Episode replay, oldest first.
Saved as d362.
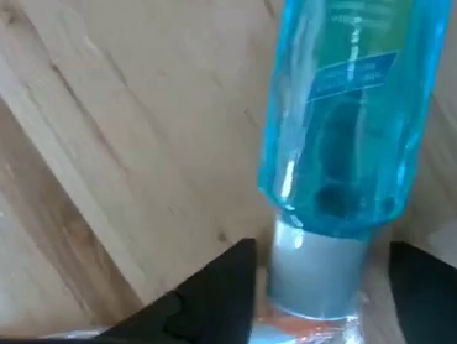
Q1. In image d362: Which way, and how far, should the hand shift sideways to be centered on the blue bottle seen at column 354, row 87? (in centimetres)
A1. Right by 0.4 centimetres

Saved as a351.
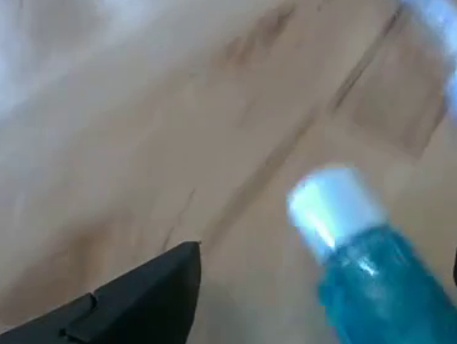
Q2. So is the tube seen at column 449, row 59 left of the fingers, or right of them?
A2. Right

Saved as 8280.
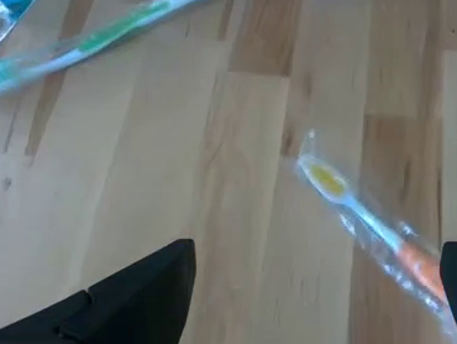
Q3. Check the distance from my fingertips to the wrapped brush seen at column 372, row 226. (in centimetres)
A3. 9.8 centimetres

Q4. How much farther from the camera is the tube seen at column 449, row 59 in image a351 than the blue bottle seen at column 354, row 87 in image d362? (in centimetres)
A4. 10.7 centimetres

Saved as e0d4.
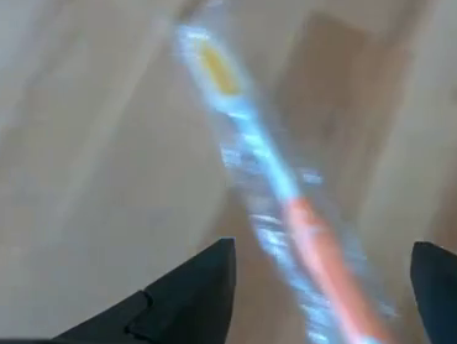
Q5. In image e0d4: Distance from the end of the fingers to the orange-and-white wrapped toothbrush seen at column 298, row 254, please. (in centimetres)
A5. 2.5 centimetres

